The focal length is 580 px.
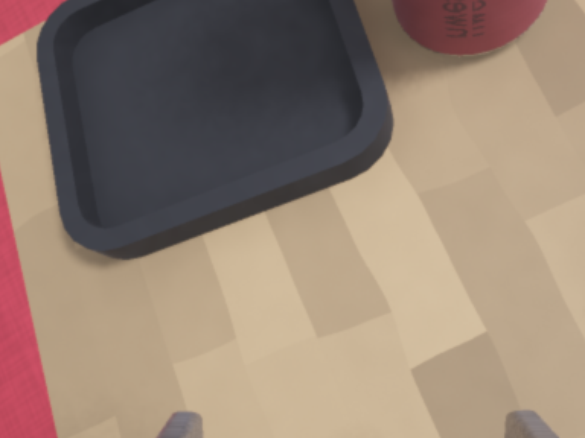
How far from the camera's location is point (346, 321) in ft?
0.612

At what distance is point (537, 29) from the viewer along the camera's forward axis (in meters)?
0.196

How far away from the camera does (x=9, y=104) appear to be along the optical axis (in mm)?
258

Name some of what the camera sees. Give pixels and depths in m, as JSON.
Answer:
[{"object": "tray", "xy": [206, 96], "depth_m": 0.225}]

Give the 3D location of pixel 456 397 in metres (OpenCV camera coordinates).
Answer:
(0.049, 0.054, 0.170)

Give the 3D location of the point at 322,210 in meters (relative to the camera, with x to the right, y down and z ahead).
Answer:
(0.010, -0.003, 0.200)

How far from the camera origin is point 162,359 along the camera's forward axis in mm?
202

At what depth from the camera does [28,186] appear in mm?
242

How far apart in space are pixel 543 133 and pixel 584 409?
0.086 m

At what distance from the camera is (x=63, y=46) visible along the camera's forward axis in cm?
24.5

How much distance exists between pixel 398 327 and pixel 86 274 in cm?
11.8

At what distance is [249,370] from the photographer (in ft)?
0.629

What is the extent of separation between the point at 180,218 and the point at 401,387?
0.091m

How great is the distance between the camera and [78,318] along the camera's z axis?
0.217m
